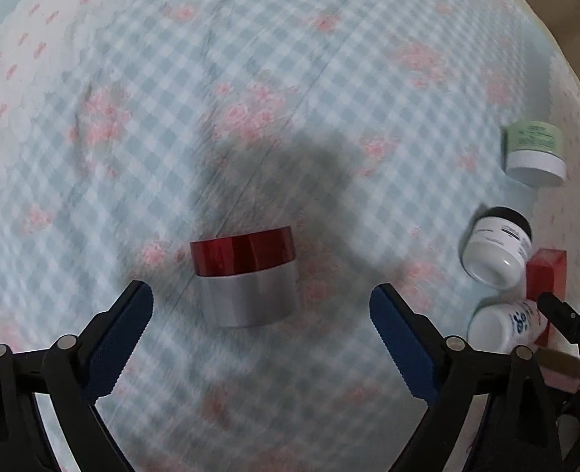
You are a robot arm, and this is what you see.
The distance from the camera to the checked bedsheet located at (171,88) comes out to 5.6 inches.
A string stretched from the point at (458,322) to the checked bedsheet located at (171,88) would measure 10.8 inches.
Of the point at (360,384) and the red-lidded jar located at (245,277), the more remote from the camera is the point at (360,384).
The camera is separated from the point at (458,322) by 7.6 inches.
